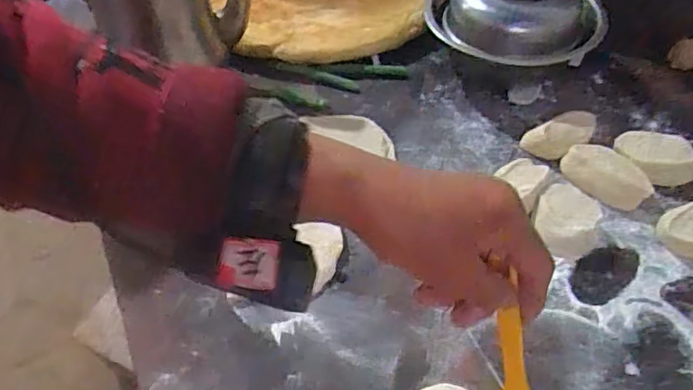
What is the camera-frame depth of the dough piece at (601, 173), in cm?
48.4
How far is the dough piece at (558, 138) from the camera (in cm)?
51.6
